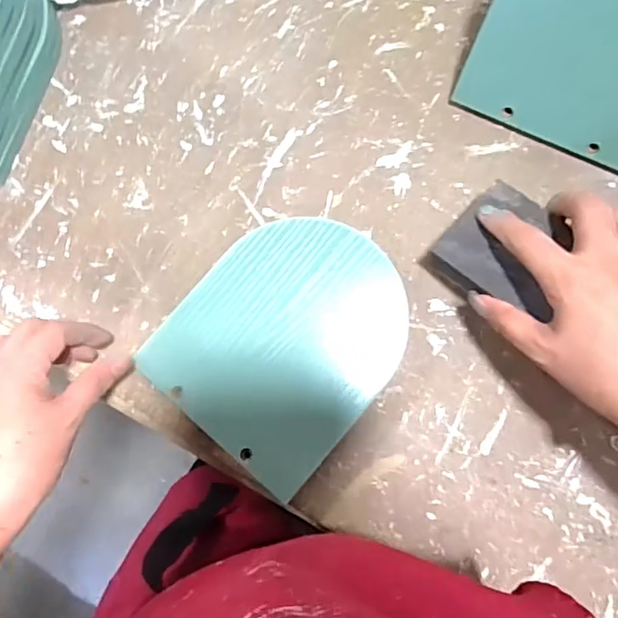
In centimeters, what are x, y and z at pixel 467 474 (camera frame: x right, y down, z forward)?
(10.6, 11.1, 35.8)

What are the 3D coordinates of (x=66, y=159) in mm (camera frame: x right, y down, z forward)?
(-188, -116, 413)

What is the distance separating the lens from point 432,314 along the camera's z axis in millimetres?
375

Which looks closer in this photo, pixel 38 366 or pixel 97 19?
pixel 38 366

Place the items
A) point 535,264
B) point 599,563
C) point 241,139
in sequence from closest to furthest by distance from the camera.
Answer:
point 535,264
point 599,563
point 241,139

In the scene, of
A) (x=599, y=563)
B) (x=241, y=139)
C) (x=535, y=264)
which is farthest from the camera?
(x=241, y=139)

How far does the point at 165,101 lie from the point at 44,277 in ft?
0.539

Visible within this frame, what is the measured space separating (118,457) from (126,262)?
97.9 cm

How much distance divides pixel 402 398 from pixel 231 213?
183 millimetres

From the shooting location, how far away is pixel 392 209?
1.280 ft

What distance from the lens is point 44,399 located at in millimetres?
310

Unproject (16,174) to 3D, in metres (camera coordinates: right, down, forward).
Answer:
(-0.226, -0.104, 0.412)

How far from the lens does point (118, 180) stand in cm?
40.7

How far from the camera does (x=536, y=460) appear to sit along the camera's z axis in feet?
1.169

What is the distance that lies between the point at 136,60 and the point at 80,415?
281 mm

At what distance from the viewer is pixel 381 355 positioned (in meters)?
0.362

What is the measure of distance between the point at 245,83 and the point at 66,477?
108.4 centimetres

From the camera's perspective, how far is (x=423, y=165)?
39.4 centimetres

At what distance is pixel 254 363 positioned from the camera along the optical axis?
1.207 ft

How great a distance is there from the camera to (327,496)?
0.360 m

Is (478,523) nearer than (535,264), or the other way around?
(535,264)

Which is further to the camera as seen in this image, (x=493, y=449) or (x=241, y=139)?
(x=241, y=139)

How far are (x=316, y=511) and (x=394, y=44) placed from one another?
0.350m
